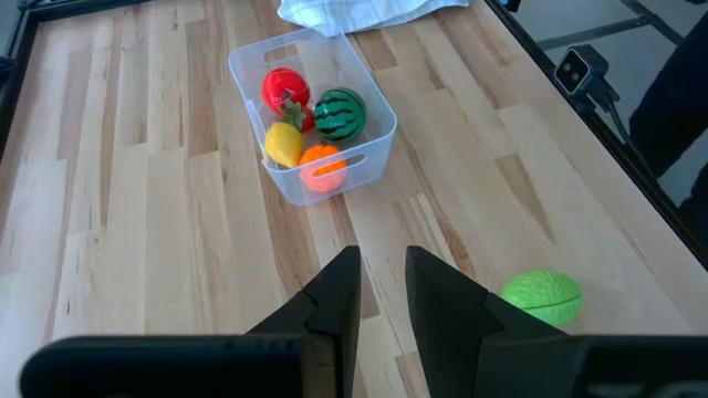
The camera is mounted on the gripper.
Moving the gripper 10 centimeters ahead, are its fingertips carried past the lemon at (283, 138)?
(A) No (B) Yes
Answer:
(A) No
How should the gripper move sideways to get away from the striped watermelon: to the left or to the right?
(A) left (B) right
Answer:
(B) right
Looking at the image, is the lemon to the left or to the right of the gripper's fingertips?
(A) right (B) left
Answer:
(B) left
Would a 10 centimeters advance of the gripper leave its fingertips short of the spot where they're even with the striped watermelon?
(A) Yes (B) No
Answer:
(A) Yes
